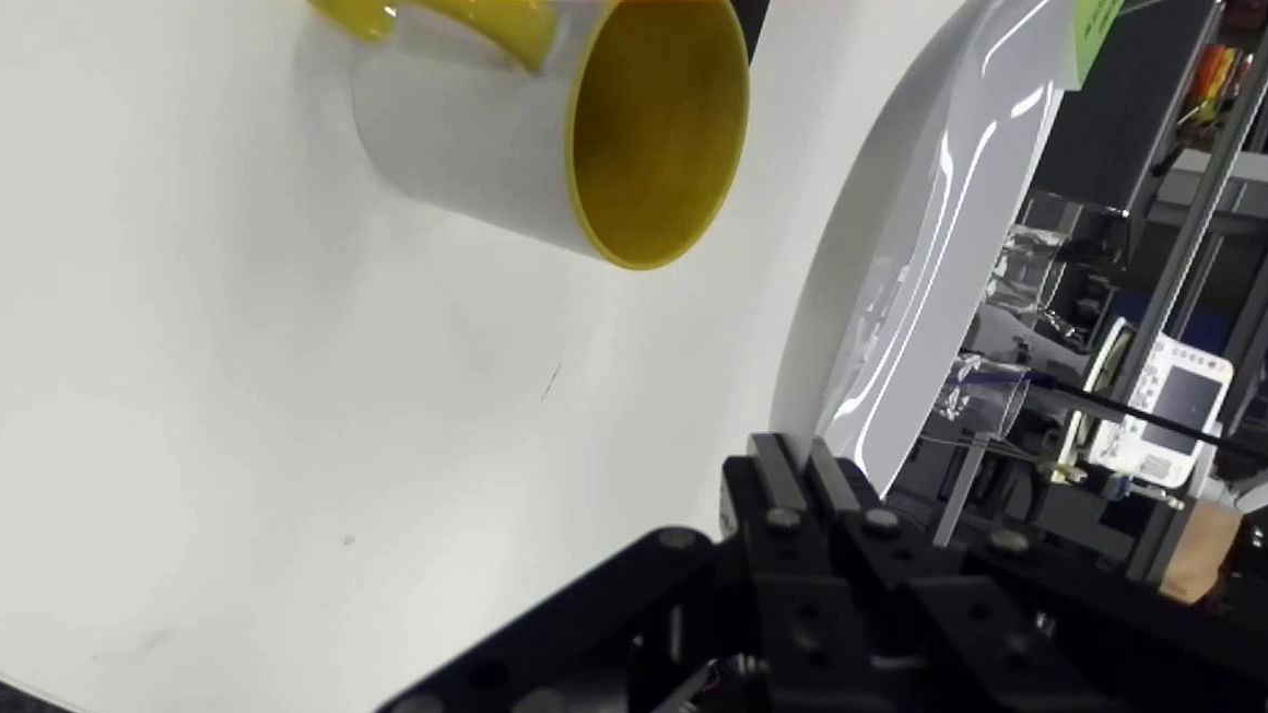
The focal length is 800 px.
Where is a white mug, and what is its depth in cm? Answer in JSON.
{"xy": [562, 132], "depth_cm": 19.7}
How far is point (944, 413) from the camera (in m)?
0.793
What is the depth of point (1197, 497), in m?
2.145
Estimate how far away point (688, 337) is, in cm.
45.3
